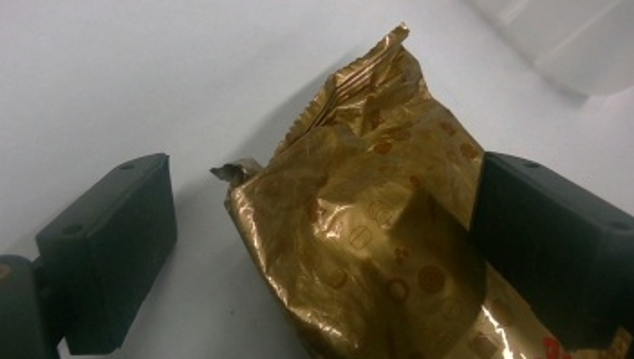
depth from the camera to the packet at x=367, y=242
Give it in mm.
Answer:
85 millimetres.
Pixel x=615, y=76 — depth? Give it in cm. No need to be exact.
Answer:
17 centimetres.
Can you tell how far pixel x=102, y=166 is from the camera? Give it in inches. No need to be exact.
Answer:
4 inches.
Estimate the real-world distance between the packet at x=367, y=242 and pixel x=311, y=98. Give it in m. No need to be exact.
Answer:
0.06 metres.
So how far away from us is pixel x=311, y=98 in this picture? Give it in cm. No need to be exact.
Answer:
13 centimetres.
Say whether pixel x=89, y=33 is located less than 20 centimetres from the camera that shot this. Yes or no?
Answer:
Yes.
